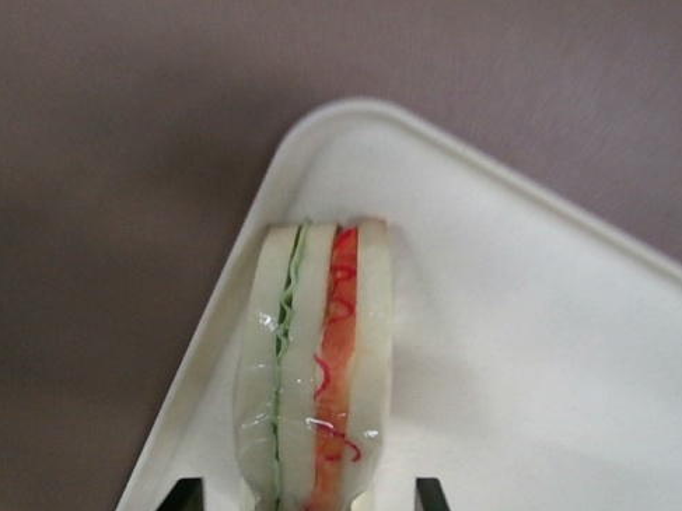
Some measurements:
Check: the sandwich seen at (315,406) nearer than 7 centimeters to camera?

nope

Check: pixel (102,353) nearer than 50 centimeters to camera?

yep

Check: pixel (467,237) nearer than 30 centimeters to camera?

yep

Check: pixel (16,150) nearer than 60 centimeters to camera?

yep

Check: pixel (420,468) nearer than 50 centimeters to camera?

yep

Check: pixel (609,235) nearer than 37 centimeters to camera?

yep

